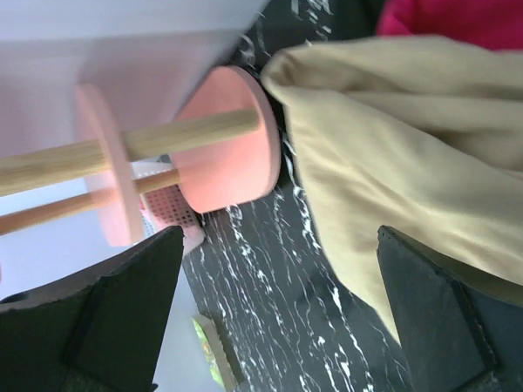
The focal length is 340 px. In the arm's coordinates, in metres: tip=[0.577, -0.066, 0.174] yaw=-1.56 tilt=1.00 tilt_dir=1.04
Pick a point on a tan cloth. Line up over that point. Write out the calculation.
Tan cloth: pixel (424, 135)
Going straight down, the gripper lands at: (467, 154)
Gap right in the picture ~ 0.021 m (measured parallel to the ground, though from here the point appears left of the landing spot)
Gap up in the picture ~ 0.035 m
Picture right, in the arm's axes = (cos(yaw), sin(yaw)) = (cos(-1.56), sin(-1.56)) = (0.011, -1.000)
Picture up, in the arm's axes = (-sin(yaw), cos(yaw)) = (1.000, 0.011)
Move = gap right * picture right + gap up * picture up = 0.021 * (0.011, -1.000) + 0.035 * (1.000, 0.011) = (0.035, -0.021) m
Target = tip + move = (0.577, -0.066) + (0.035, -0.021) = (0.612, -0.087) m
Length of the move = sqrt(0.035**2 + (-0.021)**2) = 0.041 m
Lined up before the move (within 0.02 m)? 0.041 >= 0.02, so no
